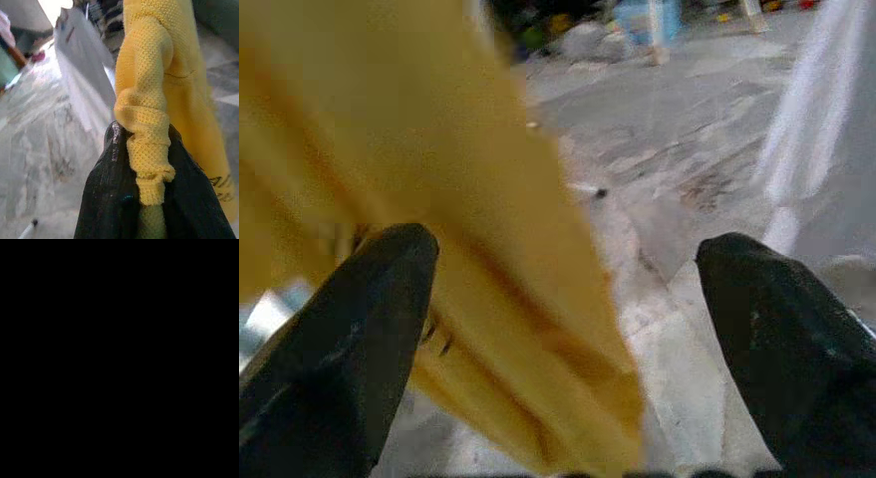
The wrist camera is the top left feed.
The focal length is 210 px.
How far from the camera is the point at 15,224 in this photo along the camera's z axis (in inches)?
42.39

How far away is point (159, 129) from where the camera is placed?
63 millimetres

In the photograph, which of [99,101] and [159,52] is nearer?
[159,52]

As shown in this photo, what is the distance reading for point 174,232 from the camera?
0.056 m

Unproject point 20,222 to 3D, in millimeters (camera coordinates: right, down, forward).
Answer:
(-512, 533, 1076)

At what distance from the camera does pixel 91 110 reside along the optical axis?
758 millimetres

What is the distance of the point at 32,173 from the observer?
1.273 m

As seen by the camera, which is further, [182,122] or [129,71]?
[182,122]

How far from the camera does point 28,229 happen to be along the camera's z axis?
99.6 centimetres

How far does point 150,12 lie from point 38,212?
3.978 feet

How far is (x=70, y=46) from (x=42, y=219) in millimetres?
852

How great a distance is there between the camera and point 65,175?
1.178 m

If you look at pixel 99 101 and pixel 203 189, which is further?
pixel 99 101

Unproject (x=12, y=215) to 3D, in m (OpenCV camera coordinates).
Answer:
(-0.577, 0.517, 1.123)

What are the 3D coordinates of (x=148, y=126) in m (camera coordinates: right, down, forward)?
(0.009, 0.002, 0.063)

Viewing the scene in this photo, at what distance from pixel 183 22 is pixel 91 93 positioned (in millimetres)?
674

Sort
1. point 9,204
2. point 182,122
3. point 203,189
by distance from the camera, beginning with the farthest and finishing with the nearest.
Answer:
point 9,204
point 182,122
point 203,189

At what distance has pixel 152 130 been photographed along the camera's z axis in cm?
6.3

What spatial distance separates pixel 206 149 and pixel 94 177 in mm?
80

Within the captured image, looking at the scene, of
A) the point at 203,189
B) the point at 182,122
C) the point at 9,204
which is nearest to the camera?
the point at 203,189

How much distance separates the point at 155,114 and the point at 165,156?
0.013 meters

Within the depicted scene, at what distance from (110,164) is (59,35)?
73.4 cm

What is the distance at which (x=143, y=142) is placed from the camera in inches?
2.46
